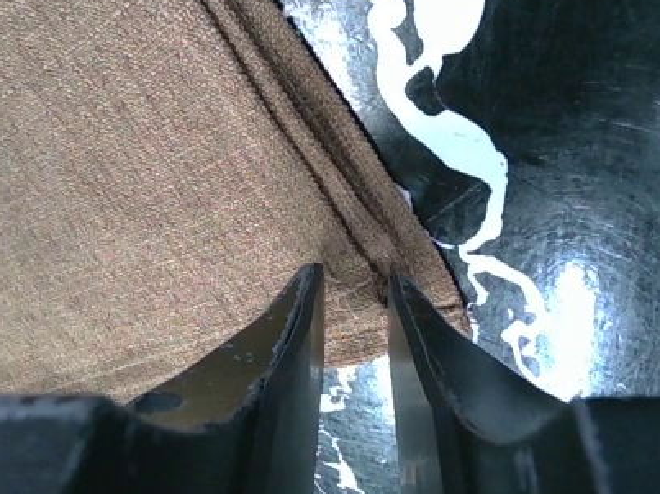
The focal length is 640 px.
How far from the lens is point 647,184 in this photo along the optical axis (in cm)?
12.2

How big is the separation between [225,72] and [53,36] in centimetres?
4.1

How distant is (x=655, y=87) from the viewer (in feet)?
0.360

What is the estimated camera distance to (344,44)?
0.123 metres

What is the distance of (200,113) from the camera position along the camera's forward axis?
5.59 inches

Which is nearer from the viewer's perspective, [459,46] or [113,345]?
[459,46]

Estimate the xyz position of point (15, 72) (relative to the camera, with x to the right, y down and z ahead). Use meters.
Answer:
(-0.073, -0.041, 0.149)

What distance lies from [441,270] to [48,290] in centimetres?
12.3

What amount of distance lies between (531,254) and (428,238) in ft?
0.076

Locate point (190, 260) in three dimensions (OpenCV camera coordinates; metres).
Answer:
(-0.037, 0.003, 0.173)

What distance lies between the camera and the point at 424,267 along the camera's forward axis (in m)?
0.152

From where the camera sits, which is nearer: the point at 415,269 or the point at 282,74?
the point at 282,74

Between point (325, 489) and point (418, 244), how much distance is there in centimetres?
12.6

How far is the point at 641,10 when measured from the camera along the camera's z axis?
4.03 inches

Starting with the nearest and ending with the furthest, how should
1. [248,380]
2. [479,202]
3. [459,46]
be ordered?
[248,380] → [459,46] → [479,202]

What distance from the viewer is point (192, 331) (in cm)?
19.4

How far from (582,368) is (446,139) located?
0.071m

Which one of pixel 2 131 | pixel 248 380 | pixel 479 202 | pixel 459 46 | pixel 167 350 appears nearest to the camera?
pixel 248 380

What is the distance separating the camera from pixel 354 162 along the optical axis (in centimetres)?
14.0

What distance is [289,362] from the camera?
0.341 ft

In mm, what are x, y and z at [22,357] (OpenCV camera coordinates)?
(-108, 39, 232)

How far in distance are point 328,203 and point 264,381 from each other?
0.067m

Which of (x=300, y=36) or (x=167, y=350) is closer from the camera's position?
(x=300, y=36)
